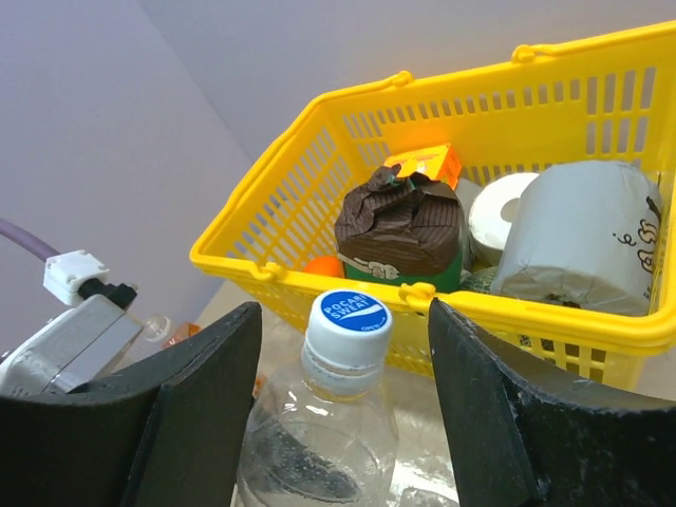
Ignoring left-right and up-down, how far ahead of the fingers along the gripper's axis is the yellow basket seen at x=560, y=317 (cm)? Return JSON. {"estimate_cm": 4.1}
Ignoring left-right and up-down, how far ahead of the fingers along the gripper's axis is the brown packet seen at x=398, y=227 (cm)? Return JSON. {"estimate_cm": 15.3}
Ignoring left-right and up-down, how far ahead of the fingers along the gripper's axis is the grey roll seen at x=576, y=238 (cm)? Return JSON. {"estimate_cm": 12.2}
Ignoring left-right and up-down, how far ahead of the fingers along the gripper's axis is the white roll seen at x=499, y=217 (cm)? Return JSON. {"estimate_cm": 25.7}
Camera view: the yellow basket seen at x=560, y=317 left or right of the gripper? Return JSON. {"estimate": "right"}
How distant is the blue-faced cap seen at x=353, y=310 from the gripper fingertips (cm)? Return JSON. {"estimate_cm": 0.5}
